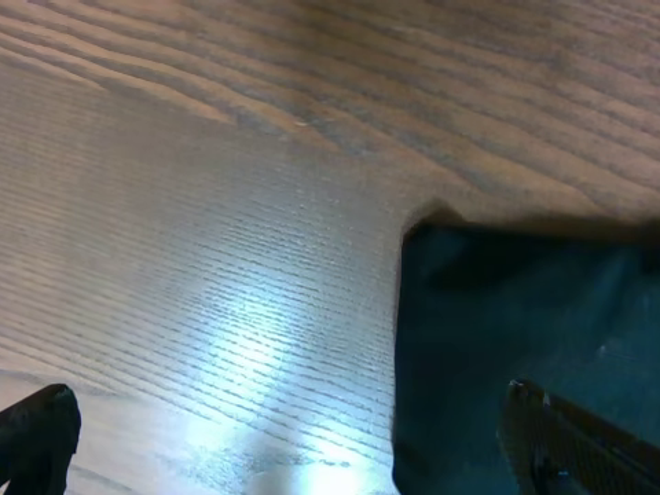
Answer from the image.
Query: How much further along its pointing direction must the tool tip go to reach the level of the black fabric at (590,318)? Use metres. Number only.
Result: 0.139
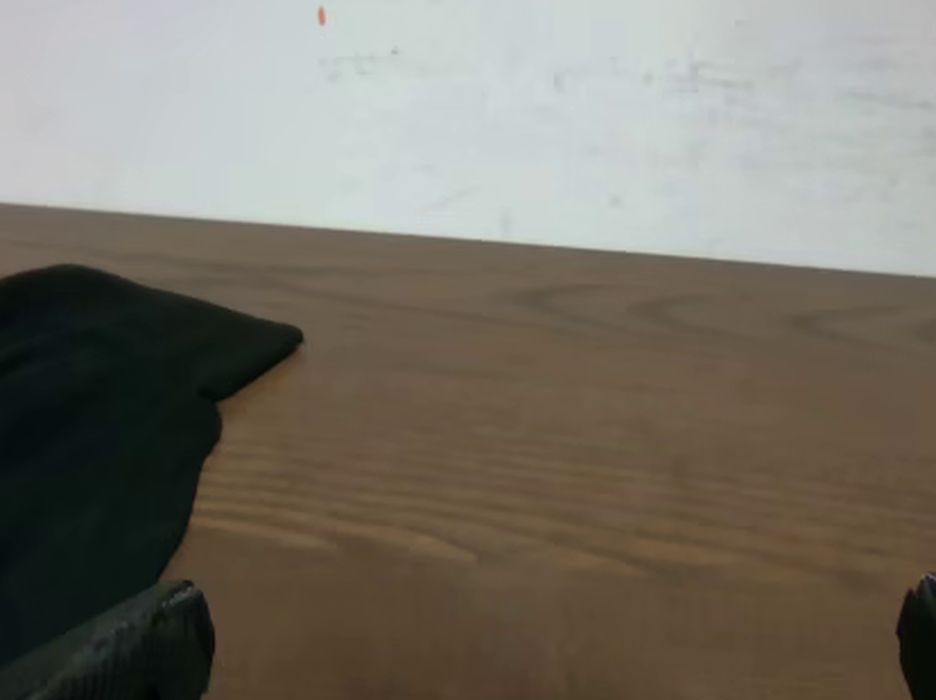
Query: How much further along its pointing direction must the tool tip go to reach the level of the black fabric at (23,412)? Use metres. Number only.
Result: 0.250
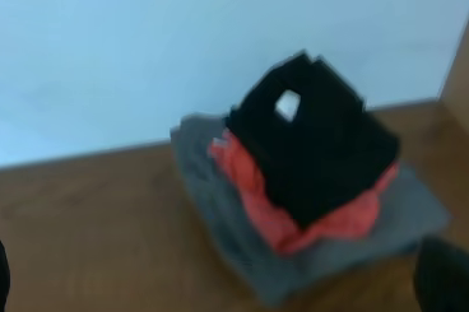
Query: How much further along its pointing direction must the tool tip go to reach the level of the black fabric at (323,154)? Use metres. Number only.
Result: 0.347
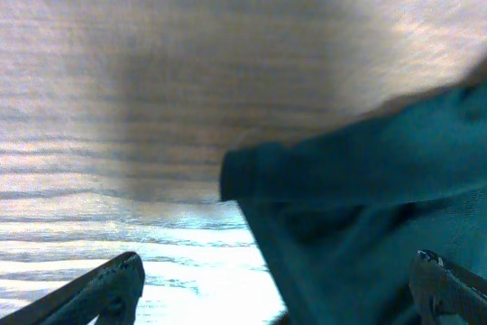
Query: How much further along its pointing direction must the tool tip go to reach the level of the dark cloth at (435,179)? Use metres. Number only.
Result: 0.072
